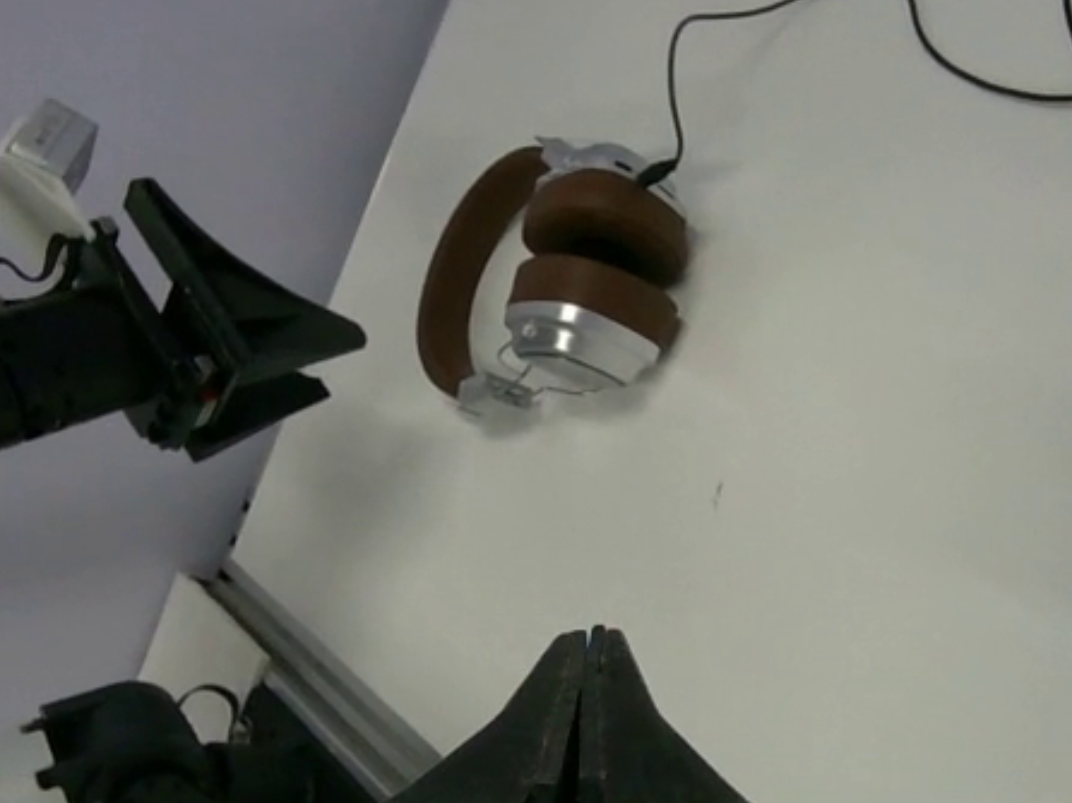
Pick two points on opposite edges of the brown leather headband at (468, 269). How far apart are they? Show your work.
True span ~ 13.7 cm
Edges: (429, 377), (512, 151)
Span in the image = sqrt((512 - 429)**2 + (377 - 151)**2) = 241 px
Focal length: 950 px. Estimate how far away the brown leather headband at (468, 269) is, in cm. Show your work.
Distance = focal length * true span / span in the image = 950 * 13.7 / 241 = 54.0 cm
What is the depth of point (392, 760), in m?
0.541
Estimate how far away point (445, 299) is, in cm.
57.5
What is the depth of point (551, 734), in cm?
9.9
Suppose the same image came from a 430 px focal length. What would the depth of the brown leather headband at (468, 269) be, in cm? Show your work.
Distance = focal length * true span / span in the image = 430 * 13.7 / 241 = 24.4 cm
